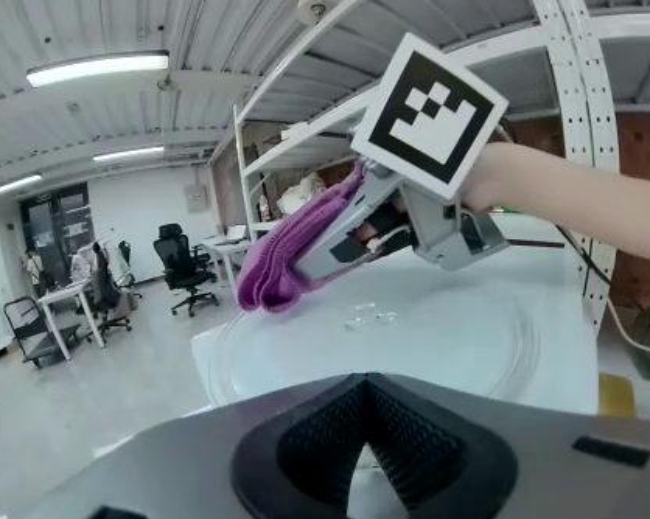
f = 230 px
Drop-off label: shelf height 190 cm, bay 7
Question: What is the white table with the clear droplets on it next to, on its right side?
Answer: The white table is next to a white metal post with holes in it.

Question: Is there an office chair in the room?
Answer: Yes, there is a black office chair in the background.

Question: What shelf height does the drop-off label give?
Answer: The label gives a shelf height of 190 cm.

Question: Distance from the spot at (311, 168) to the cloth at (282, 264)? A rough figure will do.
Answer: 199 centimetres.

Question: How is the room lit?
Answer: Brightly, by ceiling strip lights.

